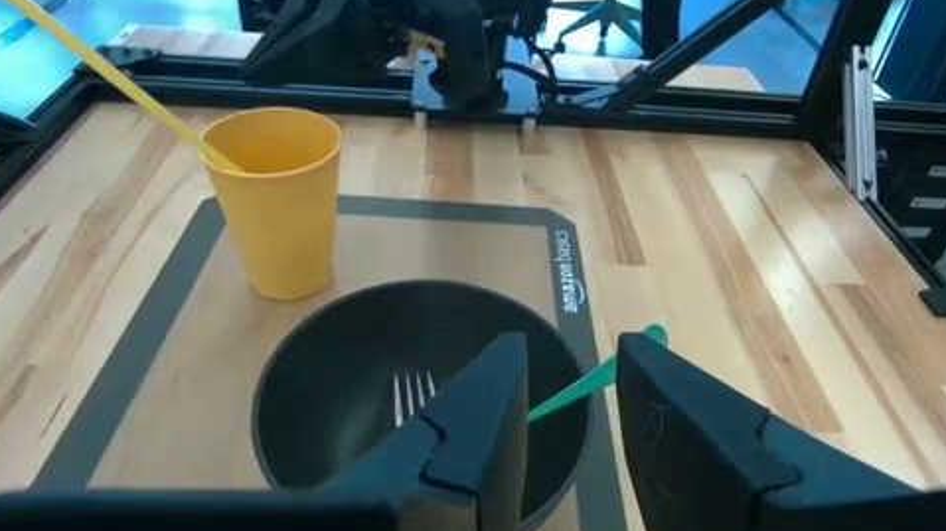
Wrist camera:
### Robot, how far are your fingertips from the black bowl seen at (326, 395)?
253 mm.

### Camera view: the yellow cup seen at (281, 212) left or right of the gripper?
Left.

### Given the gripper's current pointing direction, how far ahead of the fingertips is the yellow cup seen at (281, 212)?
262 mm.

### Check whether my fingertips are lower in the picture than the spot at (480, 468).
No.

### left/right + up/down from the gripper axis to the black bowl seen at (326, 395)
110 mm left, 126 mm down.

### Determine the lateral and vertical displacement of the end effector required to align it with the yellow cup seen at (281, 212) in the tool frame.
150 mm left, 49 mm down.

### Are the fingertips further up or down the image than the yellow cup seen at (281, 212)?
Down.

